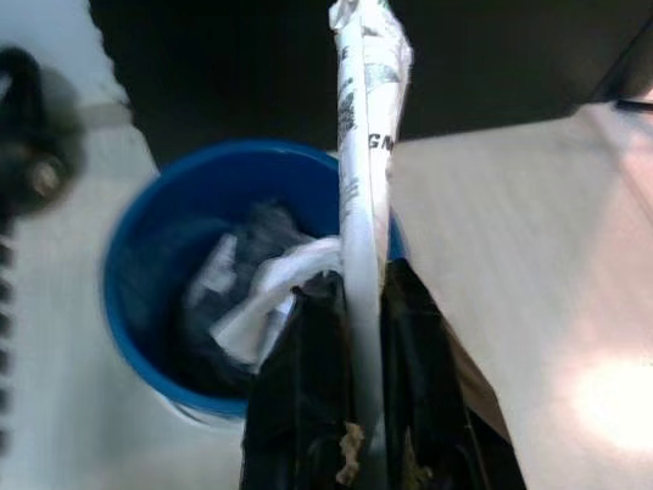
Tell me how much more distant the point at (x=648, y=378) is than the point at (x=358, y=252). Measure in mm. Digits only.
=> 668
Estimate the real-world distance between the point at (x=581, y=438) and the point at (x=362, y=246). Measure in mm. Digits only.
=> 757
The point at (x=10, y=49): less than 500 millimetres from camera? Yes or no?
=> no
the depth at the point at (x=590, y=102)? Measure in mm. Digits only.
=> 972
